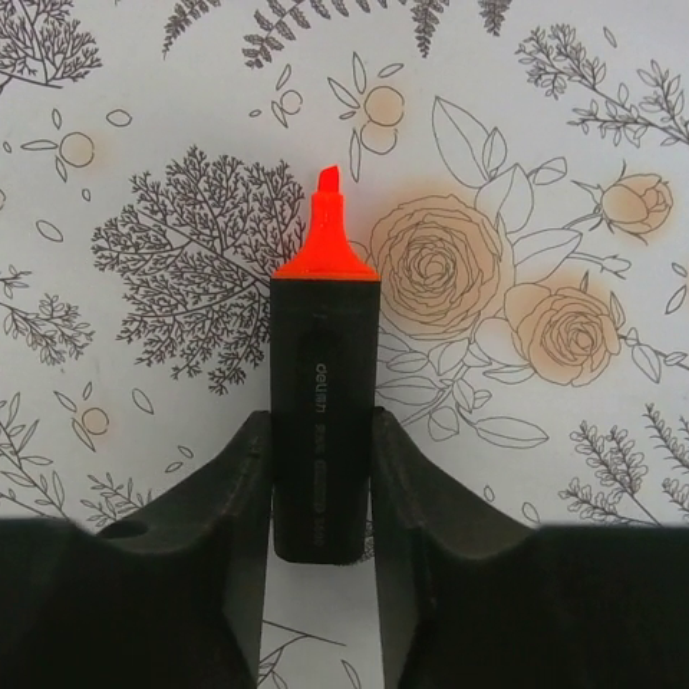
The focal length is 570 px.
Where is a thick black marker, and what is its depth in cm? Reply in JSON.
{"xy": [323, 290], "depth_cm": 13.0}
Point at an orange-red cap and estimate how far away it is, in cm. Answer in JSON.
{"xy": [326, 257], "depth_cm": 13.5}
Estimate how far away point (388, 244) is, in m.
0.150
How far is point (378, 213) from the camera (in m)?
0.149
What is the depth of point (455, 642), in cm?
5.7
